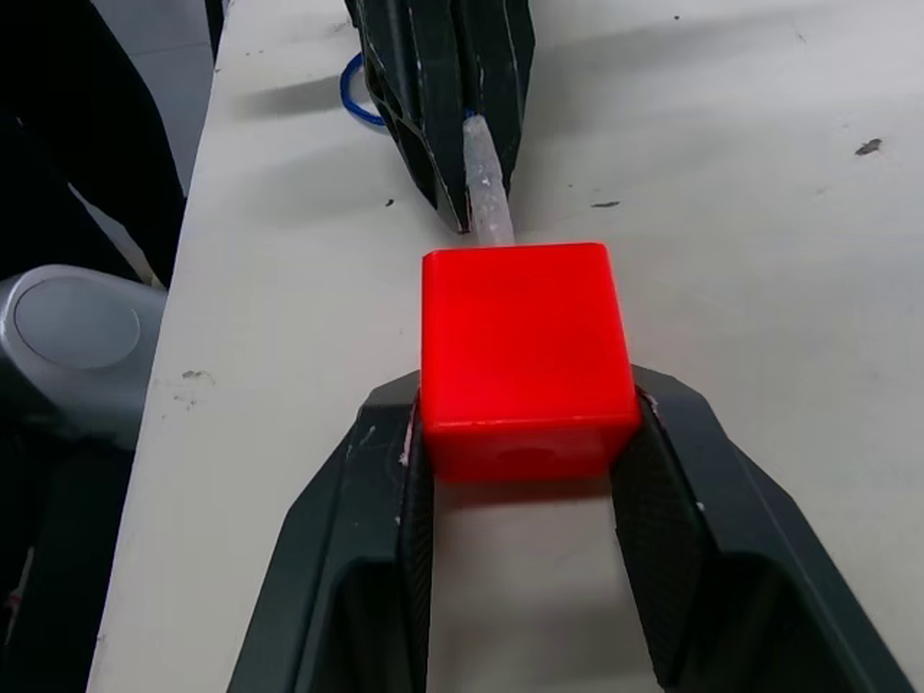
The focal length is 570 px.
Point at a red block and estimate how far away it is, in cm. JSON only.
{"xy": [527, 390], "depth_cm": 7.6}
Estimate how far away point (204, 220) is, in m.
0.135
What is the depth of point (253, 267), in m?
0.124
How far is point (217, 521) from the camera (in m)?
0.094
